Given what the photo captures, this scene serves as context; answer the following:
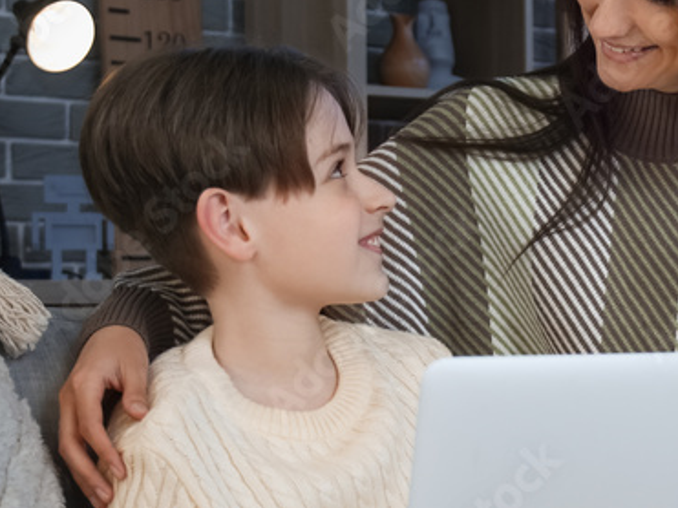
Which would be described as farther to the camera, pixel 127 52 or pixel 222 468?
pixel 127 52

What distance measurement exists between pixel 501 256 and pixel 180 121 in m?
0.39

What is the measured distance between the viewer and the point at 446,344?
1.52 m

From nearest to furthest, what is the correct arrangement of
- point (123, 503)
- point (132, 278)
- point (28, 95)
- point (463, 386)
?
point (463, 386), point (123, 503), point (132, 278), point (28, 95)

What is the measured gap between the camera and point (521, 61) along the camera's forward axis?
11.3 feet

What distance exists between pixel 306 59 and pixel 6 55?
78.8 inches

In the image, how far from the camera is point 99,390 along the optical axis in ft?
3.98

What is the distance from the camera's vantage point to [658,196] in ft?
5.02

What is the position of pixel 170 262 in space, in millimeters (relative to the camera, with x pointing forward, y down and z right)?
(1325, 7, -136)

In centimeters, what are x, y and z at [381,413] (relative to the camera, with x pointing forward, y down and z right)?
(126, 13, 3)

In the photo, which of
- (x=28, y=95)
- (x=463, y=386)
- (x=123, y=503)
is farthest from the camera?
(x=28, y=95)

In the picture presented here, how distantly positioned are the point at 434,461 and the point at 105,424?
1.61 ft

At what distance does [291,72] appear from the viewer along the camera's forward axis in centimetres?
131

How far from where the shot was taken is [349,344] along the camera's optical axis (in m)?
1.34

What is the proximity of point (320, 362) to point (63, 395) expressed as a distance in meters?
0.21

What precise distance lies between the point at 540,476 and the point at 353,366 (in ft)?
1.60

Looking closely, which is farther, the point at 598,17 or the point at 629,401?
the point at 598,17

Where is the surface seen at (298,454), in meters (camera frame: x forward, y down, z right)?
(1.20, 0.15, -0.03)

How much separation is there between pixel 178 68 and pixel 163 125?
2.2 inches

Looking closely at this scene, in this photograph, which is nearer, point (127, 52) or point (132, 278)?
point (132, 278)

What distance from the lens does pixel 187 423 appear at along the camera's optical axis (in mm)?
1182

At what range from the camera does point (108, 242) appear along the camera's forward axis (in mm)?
3215

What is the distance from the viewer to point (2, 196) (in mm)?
3257
